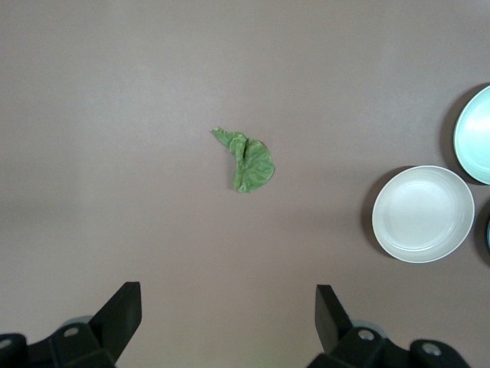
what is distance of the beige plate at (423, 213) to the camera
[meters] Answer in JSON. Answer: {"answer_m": 0.597}
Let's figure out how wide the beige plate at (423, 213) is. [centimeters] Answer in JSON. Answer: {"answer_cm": 20.3}
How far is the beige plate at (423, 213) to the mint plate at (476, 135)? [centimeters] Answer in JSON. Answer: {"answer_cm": 17.9}
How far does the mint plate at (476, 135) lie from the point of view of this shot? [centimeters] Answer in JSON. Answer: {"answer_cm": 56.9}
